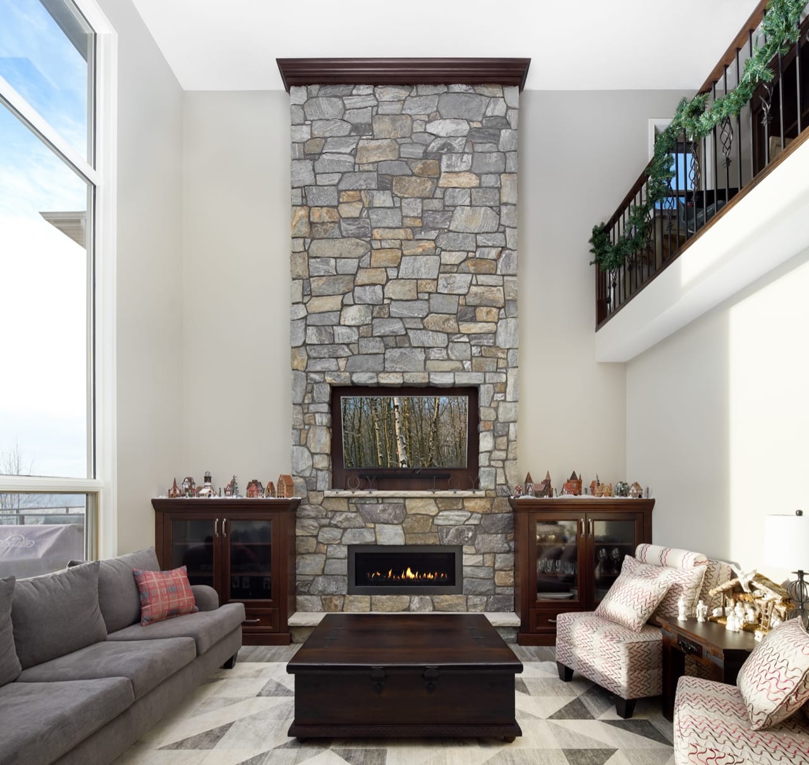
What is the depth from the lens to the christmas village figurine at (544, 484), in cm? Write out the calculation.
Edges: (548, 470), (548, 497)
Physical size across the line of sight ≈ 24.2 cm
Size in pixels = 497 - 470 = 27 px
Focal length ≈ 700 px
Depth = focal length × physical size / size in pixels = 700 × 24.2 / 27 = 627.4 cm
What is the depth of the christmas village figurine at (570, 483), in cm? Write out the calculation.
Edges: (573, 470), (573, 495)
Physical size across the line of sight ≈ 22.6 cm
Size in pixels = 495 - 470 = 25 px
Depth = focal length × physical size / size in pixels = 700 × 22.6 / 25 = 632.8 cm
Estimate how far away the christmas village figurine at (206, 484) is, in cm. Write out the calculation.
Edges: (206, 470), (206, 497)
Physical size across the line of sight ≈ 24.5 cm
Size in pixels = 497 - 470 = 27 px
Depth = focal length × physical size / size in pixels = 700 × 24.5 / 27 = 635.2 cm
